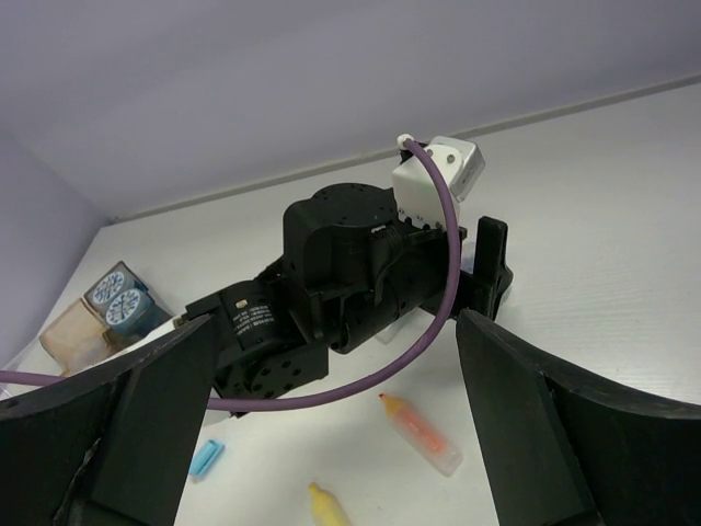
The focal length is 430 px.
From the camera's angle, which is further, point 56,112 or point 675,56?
point 56,112

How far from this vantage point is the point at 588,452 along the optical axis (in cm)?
6.7

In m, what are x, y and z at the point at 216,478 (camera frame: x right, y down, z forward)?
(-0.152, 0.237, 0.479)

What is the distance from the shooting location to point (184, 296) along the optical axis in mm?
689

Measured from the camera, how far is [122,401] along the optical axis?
8.7 cm

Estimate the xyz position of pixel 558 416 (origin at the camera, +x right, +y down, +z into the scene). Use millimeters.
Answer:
(37, 27, 77)

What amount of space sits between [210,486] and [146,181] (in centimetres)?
64.0

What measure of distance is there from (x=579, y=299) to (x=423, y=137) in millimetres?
387

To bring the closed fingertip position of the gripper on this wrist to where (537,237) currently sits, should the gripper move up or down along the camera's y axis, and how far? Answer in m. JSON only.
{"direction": "up", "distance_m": 0.053}

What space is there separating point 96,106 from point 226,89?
0.249m

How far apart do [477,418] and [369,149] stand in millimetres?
671

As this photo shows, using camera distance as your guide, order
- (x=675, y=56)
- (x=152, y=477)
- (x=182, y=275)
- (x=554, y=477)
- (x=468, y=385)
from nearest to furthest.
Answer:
1. (x=554, y=477)
2. (x=152, y=477)
3. (x=468, y=385)
4. (x=675, y=56)
5. (x=182, y=275)

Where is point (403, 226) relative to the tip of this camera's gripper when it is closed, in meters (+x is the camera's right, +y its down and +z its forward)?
(0.039, -0.046, 0.138)

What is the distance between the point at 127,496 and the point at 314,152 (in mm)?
724

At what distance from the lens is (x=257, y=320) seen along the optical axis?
27.7 cm

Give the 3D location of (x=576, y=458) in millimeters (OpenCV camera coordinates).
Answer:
(37, 32, 70)

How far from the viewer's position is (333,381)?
49.5 centimetres

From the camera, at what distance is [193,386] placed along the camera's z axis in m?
0.124

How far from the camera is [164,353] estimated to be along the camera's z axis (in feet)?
0.348

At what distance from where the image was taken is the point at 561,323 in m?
0.432

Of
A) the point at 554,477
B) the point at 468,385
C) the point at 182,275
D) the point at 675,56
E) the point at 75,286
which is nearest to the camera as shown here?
the point at 554,477

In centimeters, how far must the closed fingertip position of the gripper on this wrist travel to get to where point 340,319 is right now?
14.2

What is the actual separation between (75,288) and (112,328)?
1.027ft

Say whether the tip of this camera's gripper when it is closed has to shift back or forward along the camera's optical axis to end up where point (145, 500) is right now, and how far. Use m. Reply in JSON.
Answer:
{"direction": "back", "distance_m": 0.054}

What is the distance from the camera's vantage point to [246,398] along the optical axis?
27.8cm

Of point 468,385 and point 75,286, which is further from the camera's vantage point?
point 75,286

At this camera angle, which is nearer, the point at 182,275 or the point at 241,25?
the point at 241,25
